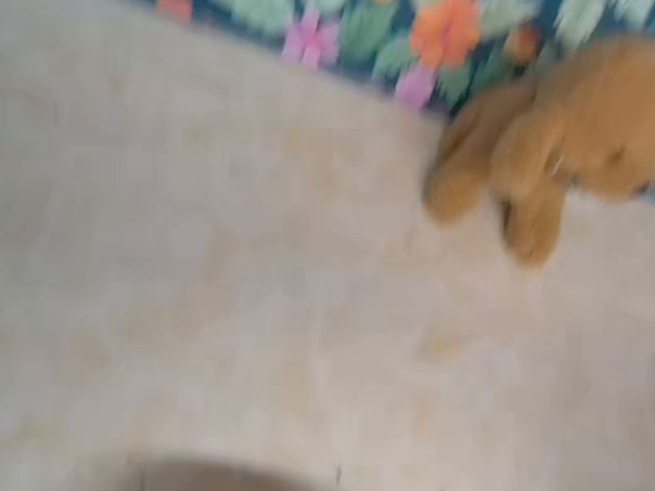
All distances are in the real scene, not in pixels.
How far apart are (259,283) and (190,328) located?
62 millimetres

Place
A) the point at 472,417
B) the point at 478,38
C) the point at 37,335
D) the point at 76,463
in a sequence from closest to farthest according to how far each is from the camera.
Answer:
the point at 76,463 → the point at 37,335 → the point at 472,417 → the point at 478,38

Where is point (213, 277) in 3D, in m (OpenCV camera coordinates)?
(-0.084, 0.024, 0.441)

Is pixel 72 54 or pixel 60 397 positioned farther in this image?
pixel 72 54

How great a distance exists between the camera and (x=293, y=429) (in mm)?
401

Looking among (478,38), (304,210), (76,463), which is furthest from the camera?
(478,38)

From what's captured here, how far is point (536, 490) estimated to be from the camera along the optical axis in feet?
1.400

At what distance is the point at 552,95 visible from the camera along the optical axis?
42.0 centimetres

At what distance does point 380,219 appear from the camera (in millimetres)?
516

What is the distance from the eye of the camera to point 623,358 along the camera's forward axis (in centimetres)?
52.0

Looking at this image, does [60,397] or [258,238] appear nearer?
[60,397]

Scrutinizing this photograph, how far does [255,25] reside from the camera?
568 mm

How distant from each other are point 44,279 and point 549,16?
487 mm

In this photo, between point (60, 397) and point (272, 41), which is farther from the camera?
point (272, 41)

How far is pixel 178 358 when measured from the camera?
405 mm

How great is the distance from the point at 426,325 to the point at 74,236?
0.915 feet

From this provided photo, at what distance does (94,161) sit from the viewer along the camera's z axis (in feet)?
1.518

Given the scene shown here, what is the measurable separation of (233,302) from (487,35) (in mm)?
355

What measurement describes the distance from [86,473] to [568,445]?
379 millimetres

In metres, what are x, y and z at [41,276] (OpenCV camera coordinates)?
(-0.190, 0.021, 0.410)

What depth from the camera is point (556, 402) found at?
0.471 metres

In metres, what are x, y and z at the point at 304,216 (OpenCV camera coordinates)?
(-0.016, -0.023, 0.493)

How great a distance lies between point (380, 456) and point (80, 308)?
23.4 centimetres
